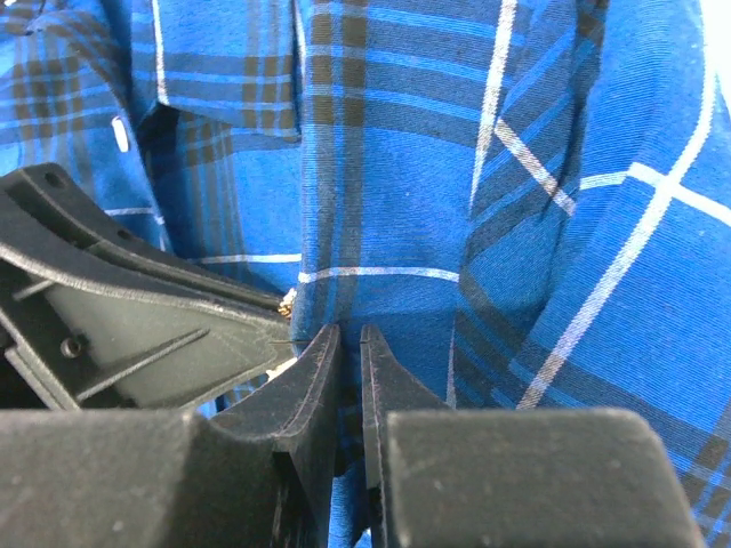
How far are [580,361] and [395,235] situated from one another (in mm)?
60

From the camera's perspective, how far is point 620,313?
102 mm

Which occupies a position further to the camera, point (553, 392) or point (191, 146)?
point (191, 146)

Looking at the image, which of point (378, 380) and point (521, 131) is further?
point (521, 131)

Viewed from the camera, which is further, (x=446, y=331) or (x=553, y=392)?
(x=446, y=331)

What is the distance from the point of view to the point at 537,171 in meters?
0.12

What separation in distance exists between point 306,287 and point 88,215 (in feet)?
0.32

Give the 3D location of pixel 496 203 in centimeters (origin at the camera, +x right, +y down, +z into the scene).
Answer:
(3.5, -2.0, 12.5)

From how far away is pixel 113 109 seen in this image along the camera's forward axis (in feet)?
0.70

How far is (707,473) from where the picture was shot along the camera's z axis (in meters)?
0.10

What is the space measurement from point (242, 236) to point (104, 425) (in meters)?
0.16

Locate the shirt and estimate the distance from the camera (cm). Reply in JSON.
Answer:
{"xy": [399, 171], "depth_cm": 13.1}

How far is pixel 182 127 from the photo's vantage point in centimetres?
20.2

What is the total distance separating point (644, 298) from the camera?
100 mm

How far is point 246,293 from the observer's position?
0.17 metres

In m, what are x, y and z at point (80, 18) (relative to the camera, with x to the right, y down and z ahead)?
(-0.113, -0.101, 0.174)

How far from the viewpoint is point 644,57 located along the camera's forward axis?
4.02 inches

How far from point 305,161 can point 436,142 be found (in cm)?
3.8
